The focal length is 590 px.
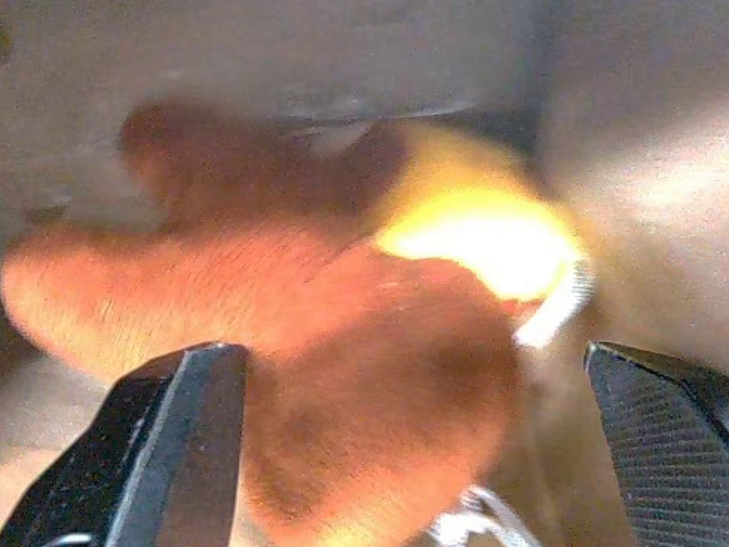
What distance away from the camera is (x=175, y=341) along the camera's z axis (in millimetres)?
109

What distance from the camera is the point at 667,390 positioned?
81mm

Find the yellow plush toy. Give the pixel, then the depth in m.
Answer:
(475,229), 0.153 m

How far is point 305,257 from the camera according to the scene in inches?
4.78

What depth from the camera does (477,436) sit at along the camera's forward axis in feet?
0.34

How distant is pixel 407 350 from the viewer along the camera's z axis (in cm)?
11.1

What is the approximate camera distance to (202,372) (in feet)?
0.26

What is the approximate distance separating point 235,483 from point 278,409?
0.053 ft

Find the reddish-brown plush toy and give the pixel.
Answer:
(327, 379)

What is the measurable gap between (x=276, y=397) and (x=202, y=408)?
0.099 ft

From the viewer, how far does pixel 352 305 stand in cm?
12.0

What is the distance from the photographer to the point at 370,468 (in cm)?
9.6

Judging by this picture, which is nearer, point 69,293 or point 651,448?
point 651,448

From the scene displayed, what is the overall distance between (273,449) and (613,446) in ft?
0.19

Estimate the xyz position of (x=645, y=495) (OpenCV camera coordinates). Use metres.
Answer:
(0.042, 0.033, 0.087)

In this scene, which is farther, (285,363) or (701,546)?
(285,363)

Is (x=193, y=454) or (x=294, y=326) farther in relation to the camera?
(x=294, y=326)

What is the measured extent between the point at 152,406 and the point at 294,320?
45mm

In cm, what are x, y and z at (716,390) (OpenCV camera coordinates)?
(4.6, 1.5, 7.6)
